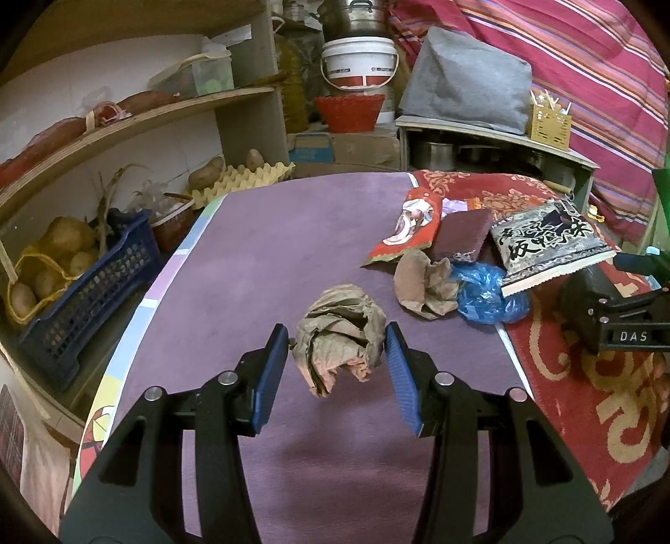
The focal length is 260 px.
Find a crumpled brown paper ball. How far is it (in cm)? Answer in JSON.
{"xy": [340, 335], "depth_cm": 11.0}
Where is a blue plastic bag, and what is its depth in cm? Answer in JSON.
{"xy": [488, 297], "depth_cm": 16.9}
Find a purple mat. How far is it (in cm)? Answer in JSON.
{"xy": [268, 260], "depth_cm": 28.4}
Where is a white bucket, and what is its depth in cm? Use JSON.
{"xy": [359, 63], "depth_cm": 73.4}
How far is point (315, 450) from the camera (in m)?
0.127
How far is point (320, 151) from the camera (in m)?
0.740
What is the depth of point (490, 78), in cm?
56.6
